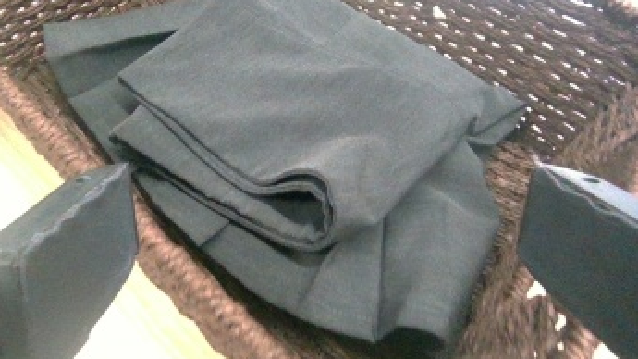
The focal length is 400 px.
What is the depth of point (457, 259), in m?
0.20
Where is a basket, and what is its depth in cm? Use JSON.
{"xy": [550, 37], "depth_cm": 25.6}
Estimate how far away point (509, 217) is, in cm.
26.4
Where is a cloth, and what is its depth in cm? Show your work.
Location: (304, 130)
Opposite edges: (64, 24), (488, 250)
Apparent span = sqrt((488 - 64)^2 + (250 - 24)^2) = 480 px
True span: about 32.3 cm
Depth = focal length * true span / apparent span = 400 * 32.3 / 480 = 26.9 cm
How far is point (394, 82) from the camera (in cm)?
26.8
